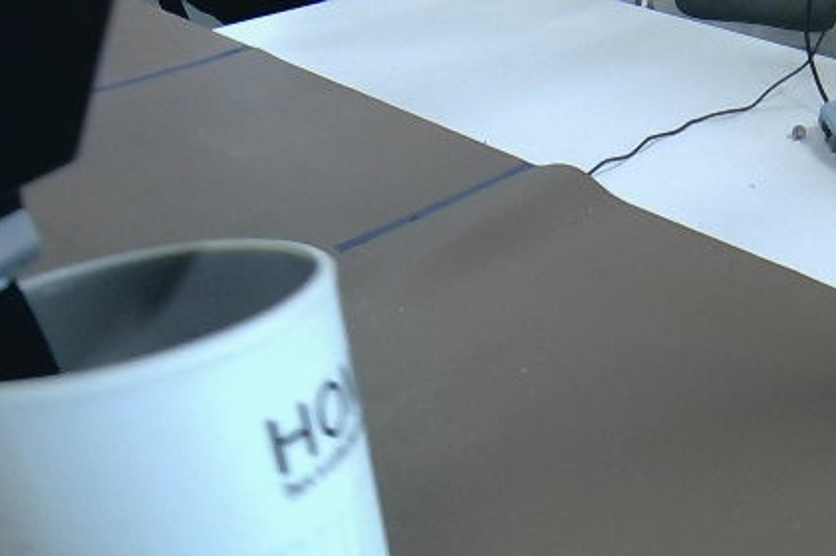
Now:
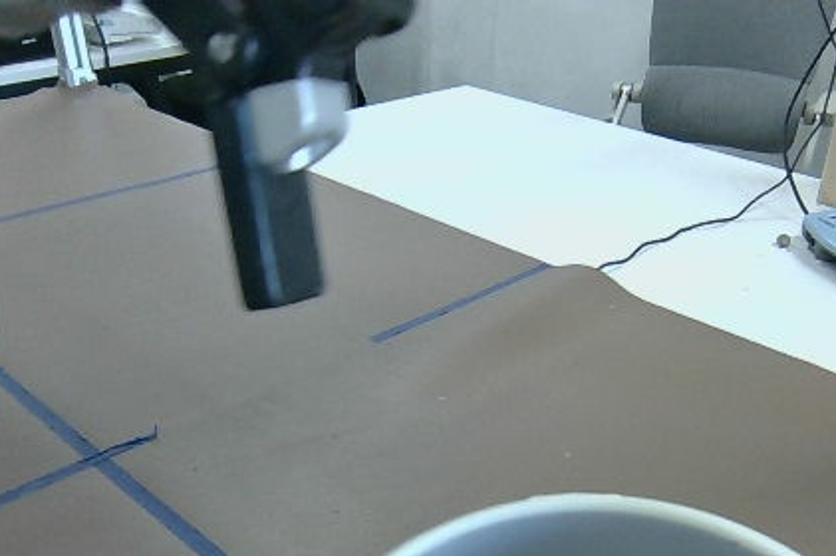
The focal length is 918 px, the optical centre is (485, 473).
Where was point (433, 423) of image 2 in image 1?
[389, 338]
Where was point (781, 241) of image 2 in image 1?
[796, 132]
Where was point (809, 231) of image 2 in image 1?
[825, 121]
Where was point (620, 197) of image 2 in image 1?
[630, 86]
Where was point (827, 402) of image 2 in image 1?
[803, 312]
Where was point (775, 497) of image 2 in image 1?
[733, 415]
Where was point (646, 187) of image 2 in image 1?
[658, 75]
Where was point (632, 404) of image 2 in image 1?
[598, 315]
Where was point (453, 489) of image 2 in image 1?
[401, 407]
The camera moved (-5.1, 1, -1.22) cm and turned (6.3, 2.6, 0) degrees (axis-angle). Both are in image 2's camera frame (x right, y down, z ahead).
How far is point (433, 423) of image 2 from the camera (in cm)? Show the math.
Match in image 1: (389, 338)
Lens distortion: small
Corrected for the turn = (389, 338) rotated by (-6.3, -2.6, 0) degrees = (348, 439)
Shift in x = 348 - 433 = -85 px
Pixels from centre = 348 - 485 = -137 px
Depth = (focal length * move right - pixels from centre * move ahead) / shift = (918 * (-5.1) - (-137) * (-1.22)) / (-85) = (-4681.8 - 167.14) / (-85) = -4848.94 / (-85) = 57.0 cm
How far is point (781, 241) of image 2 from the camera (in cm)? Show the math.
Match in image 1: (796, 132)
Lens distortion: small
Corrected for the turn = (796, 132) rotated by (-6.3, -2.6, 0) degrees = (741, 247)
Shift in x = 741 - 781 = -40 px
Pixels from centre = 741 - 485 = 256 px
Depth = (focal length * move right - pixels from centre * move ahead) / shift = (918 * (-5.1) - 256 * (-1.22)) / (-40) = (-4681.8 - (-312.32)) / (-40) = -4369.48 / (-40) = 109.2 cm
